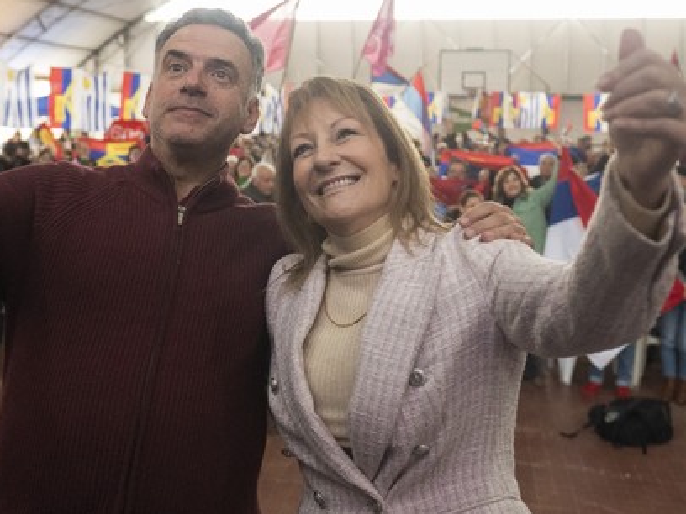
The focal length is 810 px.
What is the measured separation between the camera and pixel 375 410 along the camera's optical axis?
57.8 inches

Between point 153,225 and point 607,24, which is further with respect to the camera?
point 607,24

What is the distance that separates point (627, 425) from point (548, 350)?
515 cm

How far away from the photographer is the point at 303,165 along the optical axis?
5.79 ft

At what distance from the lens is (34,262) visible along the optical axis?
1.77m

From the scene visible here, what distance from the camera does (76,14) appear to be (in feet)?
95.7

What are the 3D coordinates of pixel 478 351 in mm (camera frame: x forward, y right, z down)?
(1507, 253, 178)

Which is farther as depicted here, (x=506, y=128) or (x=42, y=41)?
(x=42, y=41)

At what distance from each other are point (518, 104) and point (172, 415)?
71.8ft

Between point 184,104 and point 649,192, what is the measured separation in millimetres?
1098

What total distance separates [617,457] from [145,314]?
4965 millimetres

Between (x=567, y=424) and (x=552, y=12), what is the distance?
25334mm

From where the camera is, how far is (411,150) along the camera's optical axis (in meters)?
1.82

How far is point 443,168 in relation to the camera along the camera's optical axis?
1183 centimetres

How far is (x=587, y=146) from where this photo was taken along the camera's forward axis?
14421 millimetres

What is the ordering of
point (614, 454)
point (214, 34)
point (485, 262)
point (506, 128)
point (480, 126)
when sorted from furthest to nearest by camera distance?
point (506, 128), point (480, 126), point (614, 454), point (214, 34), point (485, 262)

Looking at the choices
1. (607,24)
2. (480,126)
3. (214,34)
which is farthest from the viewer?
(607,24)

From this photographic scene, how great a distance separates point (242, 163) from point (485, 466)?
9.21 metres

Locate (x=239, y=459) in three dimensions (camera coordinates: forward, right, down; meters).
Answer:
(1.74, -0.22, 0.43)

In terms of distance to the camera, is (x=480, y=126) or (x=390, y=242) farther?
(x=480, y=126)

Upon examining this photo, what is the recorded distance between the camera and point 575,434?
626 cm

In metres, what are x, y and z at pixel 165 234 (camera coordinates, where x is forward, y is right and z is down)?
(1.77, -0.38, -0.05)

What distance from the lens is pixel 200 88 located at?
1875 millimetres
